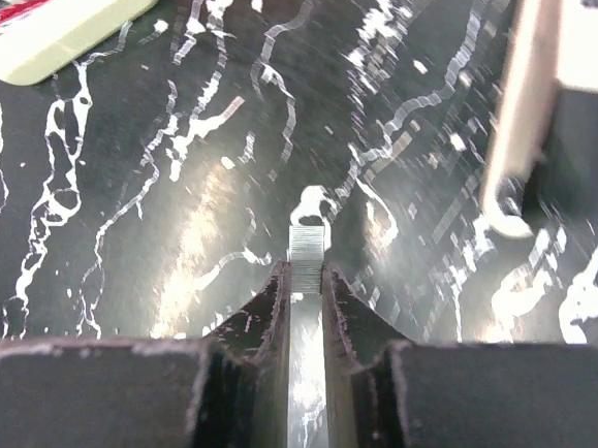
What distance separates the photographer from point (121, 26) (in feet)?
0.795

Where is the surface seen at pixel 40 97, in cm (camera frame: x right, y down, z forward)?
(-16.0, -7.8, 25.4)

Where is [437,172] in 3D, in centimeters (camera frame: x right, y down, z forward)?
(8.1, -3.0, 23.4)

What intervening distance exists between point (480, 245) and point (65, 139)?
0.858 feet

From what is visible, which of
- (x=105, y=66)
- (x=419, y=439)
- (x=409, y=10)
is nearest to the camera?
(x=419, y=439)

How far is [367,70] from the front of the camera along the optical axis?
233 mm

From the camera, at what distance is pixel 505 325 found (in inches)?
9.34

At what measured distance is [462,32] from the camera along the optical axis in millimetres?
226

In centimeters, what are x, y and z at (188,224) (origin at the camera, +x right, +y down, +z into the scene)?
(-6.8, 0.0, 25.1)

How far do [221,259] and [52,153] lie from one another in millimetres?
126

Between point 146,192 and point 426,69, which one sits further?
point 146,192

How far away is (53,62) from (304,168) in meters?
0.160

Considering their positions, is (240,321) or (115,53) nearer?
(240,321)

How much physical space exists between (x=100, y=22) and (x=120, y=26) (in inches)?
0.56

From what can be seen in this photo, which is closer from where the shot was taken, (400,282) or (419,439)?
(419,439)

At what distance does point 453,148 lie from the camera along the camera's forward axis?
0.232 metres

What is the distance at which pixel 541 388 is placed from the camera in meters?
0.031

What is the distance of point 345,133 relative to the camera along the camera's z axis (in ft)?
0.778

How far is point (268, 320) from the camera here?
0.092 m

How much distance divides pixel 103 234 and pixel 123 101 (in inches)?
3.28

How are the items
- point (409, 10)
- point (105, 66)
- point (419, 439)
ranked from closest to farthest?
point (419, 439) → point (409, 10) → point (105, 66)

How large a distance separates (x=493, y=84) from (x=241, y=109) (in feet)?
0.483

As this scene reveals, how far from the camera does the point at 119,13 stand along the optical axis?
23.1cm
